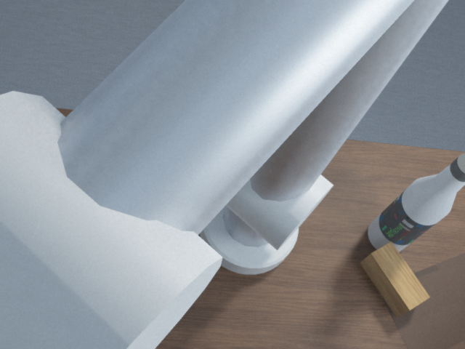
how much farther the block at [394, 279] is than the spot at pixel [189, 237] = 0.577 meters
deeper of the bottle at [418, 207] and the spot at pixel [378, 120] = the spot at pixel [378, 120]
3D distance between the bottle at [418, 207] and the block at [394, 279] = 0.119 meters
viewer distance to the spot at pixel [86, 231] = 0.230 meters
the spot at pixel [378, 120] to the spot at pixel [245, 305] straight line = 1.363 meters
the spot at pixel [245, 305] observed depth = 0.820 meters
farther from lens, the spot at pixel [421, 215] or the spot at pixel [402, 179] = the spot at pixel [402, 179]
